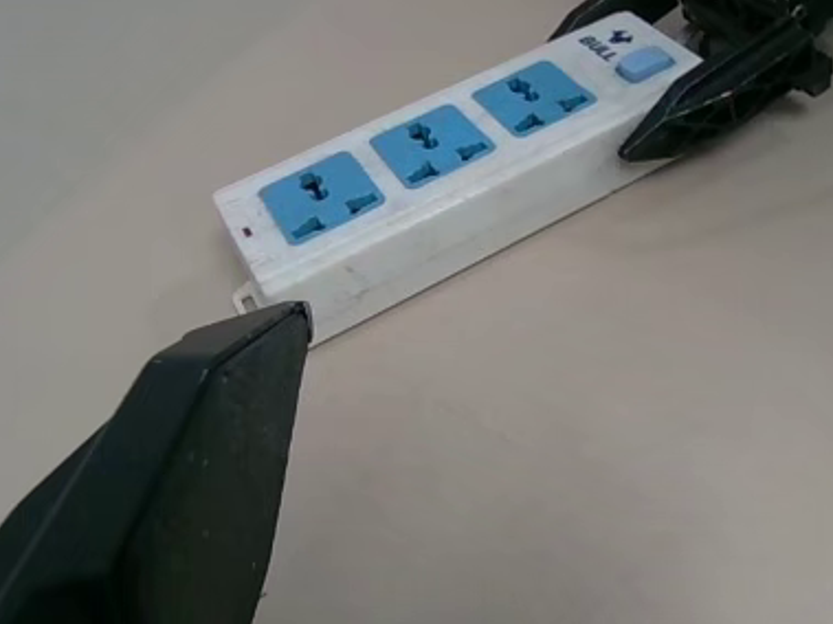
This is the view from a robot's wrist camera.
The maximum extent of the strip at x=434, y=176 is roughly 7 in.
